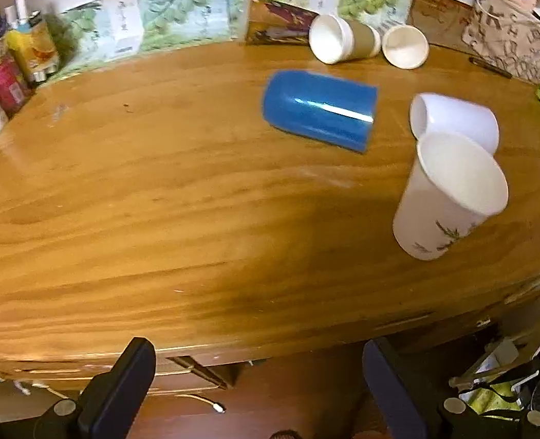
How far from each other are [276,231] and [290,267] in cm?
3.2

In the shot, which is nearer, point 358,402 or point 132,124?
point 132,124

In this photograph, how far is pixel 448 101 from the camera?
0.27 m

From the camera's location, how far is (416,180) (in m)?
0.19

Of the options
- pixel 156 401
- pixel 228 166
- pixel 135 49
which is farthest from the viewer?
pixel 156 401

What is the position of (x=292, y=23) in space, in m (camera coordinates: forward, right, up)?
(0.382, 0.034, 0.277)

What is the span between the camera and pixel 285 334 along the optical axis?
20.0cm

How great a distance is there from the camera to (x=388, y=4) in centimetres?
49.3

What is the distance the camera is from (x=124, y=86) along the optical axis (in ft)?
1.21

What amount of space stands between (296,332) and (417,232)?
0.11 m

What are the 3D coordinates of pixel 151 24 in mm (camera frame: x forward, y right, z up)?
(468, -206, 364)

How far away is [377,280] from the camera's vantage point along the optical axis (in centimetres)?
22.1

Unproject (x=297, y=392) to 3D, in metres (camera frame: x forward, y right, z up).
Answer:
(0.808, 0.085, -0.495)

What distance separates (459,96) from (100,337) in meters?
0.52

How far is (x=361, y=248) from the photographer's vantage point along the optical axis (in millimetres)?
236

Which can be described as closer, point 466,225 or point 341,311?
point 466,225

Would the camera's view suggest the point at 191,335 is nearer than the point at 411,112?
Yes

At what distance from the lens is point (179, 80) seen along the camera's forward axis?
1.208 ft

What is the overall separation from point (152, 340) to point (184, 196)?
4.81 inches

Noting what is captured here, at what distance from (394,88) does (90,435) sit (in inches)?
17.49

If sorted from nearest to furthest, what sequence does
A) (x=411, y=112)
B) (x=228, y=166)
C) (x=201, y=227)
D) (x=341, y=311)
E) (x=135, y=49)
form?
(x=341, y=311) < (x=201, y=227) < (x=228, y=166) < (x=411, y=112) < (x=135, y=49)

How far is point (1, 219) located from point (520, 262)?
1.752ft

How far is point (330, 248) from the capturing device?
23.5cm
